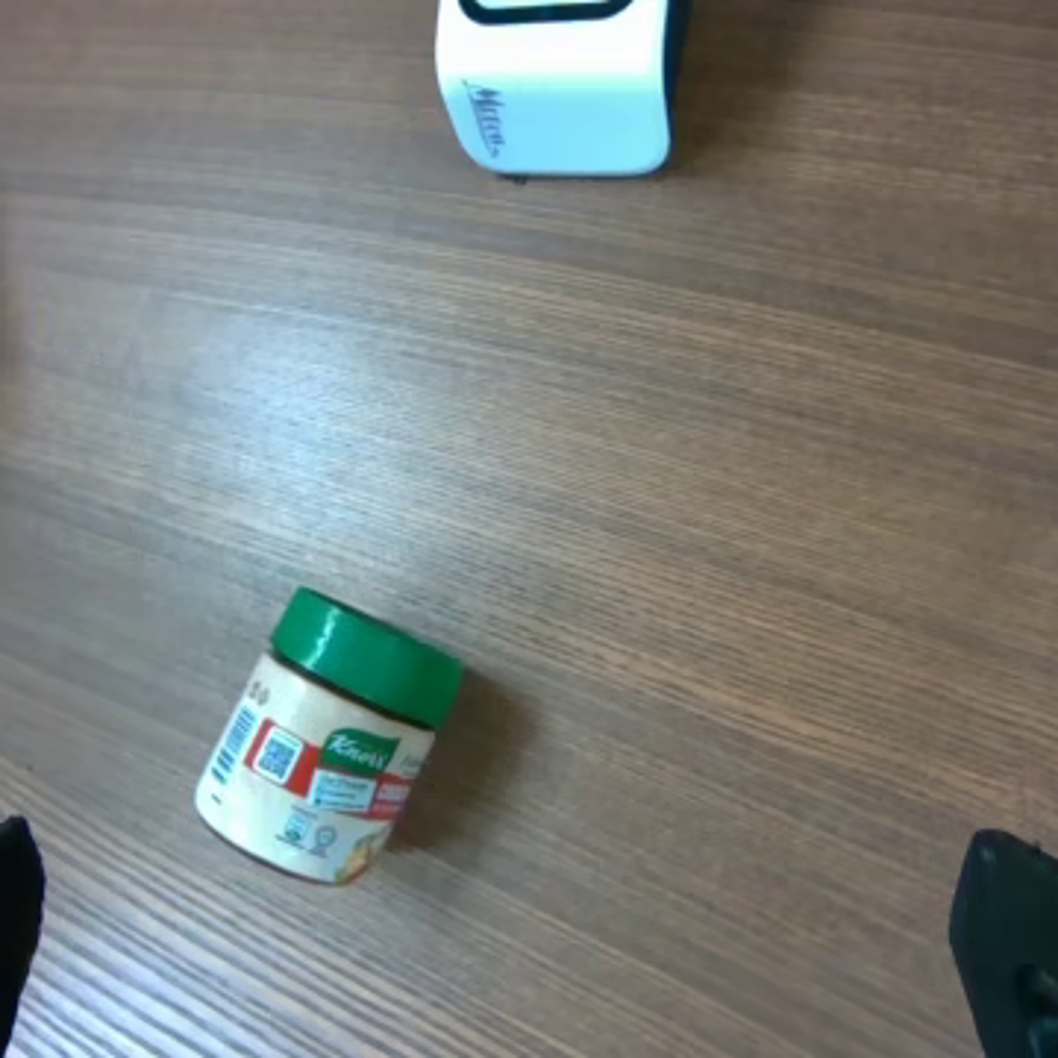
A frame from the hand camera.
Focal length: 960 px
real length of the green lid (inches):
2.4
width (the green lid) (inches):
0.9
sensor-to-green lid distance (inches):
11.9
